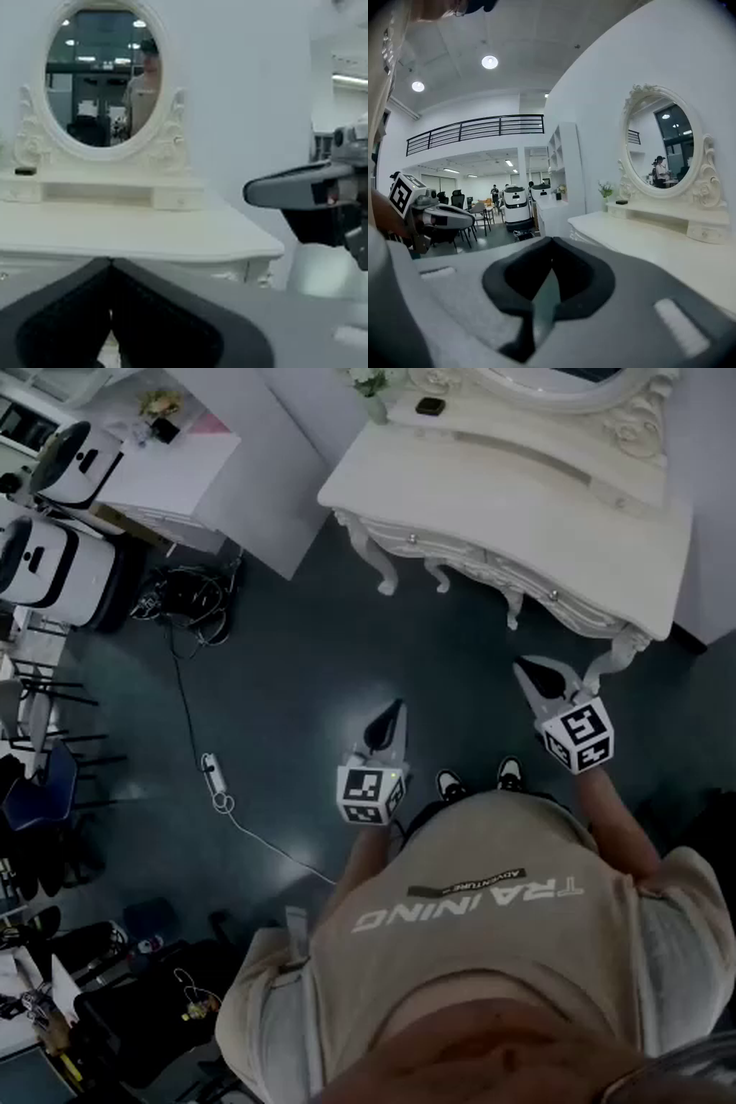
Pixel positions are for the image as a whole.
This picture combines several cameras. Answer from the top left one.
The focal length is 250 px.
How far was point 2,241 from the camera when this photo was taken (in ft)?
1.660

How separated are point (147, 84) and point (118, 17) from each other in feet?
1.008

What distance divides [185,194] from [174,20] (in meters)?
0.682

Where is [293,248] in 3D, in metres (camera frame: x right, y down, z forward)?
(0.532, 0.315, 1.251)

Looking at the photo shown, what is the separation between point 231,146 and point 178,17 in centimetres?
56.9

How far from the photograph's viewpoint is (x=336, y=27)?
2.886m

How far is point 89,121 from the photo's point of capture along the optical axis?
91.5 centimetres

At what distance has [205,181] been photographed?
1.061m

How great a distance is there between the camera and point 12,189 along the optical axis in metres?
0.744

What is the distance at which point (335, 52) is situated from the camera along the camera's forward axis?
2.975m

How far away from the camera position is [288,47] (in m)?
1.035

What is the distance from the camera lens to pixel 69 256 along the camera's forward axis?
21.55 inches

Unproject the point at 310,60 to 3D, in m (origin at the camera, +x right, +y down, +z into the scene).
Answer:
(0.610, -0.534, 1.079)

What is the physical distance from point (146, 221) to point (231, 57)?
73.1 centimetres

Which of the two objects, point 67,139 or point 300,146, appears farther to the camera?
point 300,146

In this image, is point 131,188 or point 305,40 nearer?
point 131,188

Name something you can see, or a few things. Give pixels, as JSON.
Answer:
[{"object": "oval mirror", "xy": [104, 75]}]

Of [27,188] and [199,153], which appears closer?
[27,188]
